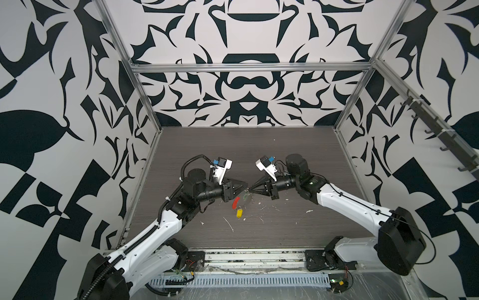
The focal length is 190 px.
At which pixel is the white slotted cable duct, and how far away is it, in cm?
(197, 281), 71.2 cm
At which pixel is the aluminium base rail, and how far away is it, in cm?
(214, 258), 76.6 cm
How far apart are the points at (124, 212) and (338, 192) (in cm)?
95.0
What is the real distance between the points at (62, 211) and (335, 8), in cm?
123.8
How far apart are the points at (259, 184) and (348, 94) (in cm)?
82.4
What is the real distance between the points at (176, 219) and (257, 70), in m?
0.78
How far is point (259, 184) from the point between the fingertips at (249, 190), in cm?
4.9
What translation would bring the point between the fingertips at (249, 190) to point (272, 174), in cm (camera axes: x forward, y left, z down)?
-2.3, -8.4, -6.3
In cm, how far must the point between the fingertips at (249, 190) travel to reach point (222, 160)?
15.6
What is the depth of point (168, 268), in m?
0.62
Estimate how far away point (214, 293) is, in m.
0.69
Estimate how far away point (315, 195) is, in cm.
58.3
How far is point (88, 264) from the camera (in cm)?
40.8
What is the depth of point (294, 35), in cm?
85.2
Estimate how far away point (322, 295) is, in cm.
68.3
